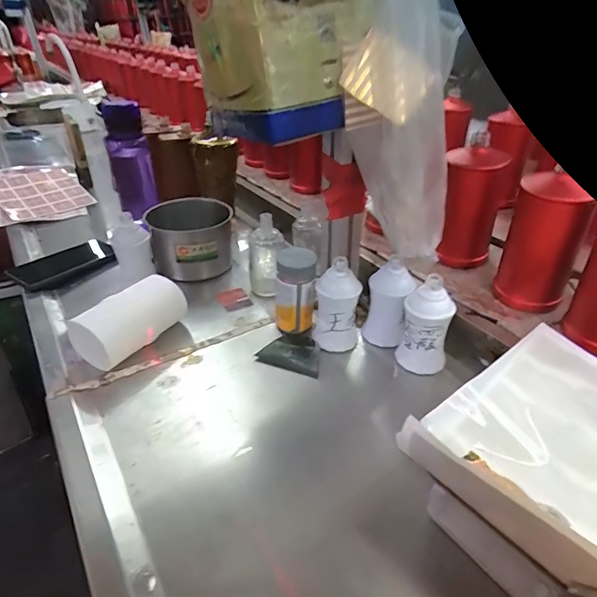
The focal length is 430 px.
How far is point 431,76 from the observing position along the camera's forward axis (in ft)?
1.314

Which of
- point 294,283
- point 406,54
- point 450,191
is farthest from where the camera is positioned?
point 450,191

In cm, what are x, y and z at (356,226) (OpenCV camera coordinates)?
(7.8, -9.6, 58.0)

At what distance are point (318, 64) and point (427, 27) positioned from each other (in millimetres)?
99

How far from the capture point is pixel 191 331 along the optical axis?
58.7 centimetres

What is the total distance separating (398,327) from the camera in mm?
551

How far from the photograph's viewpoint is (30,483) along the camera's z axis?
1.049 meters

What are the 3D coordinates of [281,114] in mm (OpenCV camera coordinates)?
(-15, -164, 385)

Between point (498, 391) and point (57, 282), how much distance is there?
0.643m

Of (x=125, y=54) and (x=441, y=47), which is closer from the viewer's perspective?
(x=441, y=47)

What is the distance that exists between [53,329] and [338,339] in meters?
0.385

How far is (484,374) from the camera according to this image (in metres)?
0.422

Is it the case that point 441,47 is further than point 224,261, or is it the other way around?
point 224,261

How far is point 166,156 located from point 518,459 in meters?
0.873

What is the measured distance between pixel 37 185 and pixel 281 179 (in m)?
0.548

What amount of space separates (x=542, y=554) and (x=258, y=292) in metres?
0.502

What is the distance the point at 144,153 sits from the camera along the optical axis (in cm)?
81.2

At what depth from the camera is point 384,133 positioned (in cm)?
42.9

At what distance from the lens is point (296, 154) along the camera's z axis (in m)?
0.952

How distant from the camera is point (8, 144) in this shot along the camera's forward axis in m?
1.559

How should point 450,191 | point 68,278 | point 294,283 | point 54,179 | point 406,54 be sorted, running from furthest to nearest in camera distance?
1. point 54,179
2. point 68,278
3. point 450,191
4. point 294,283
5. point 406,54

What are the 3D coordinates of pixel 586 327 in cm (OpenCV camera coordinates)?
(34.6, 3.4, 51.9)
